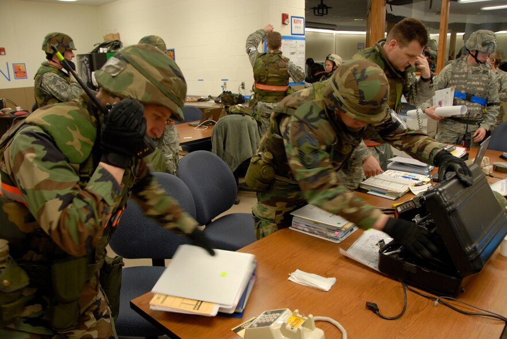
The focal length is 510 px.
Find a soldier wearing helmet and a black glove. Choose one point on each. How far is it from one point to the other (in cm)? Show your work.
Soldier wearing helmet: pixel (328, 149), depth ~ 205.0 cm
Black glove: pixel (123, 132), depth ~ 138.0 cm
Gap in the image plane ~ 65.5 cm
Depth gap = 205.0 - 138.0 = 67.0 cm
Straight-line distance = sqrt(gap in the image plane**2 + depth gap**2) = sqrt(65.5**2 + 67.0**2) = 93.7 cm
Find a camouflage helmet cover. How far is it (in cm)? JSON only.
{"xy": [145, 77], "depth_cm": 145.7}
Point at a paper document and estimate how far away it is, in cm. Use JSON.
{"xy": [367, 248], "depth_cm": 201.6}
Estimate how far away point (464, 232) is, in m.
1.675
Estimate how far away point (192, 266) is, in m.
1.785
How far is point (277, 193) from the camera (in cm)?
231.8
